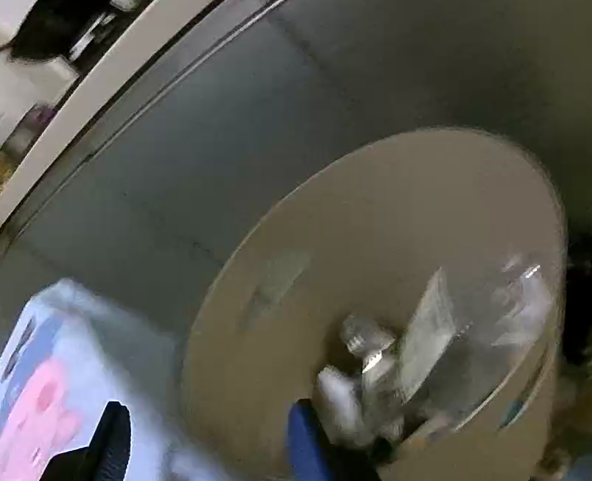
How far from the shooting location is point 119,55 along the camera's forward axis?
0.46 meters

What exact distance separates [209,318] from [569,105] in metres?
0.41

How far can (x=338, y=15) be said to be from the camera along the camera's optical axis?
391 mm

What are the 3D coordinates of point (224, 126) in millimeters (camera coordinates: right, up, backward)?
(-80, 138, -528)

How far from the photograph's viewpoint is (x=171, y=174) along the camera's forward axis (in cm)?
61.2

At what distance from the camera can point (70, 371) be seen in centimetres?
28.9

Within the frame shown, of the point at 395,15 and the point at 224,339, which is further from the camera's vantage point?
the point at 395,15

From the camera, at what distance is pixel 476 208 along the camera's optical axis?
0.796 feet

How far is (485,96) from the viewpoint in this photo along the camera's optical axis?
417 mm

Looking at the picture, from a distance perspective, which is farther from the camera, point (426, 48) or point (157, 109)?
point (157, 109)

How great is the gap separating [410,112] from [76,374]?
1.310 feet

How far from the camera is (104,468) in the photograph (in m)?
0.08

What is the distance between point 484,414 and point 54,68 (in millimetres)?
1348

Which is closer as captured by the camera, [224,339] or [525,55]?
[224,339]

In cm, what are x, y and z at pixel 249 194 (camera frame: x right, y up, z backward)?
(-6.2, 6.3, -61.2)

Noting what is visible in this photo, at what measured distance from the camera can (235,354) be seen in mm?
276

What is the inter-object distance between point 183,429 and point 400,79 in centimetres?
38.1
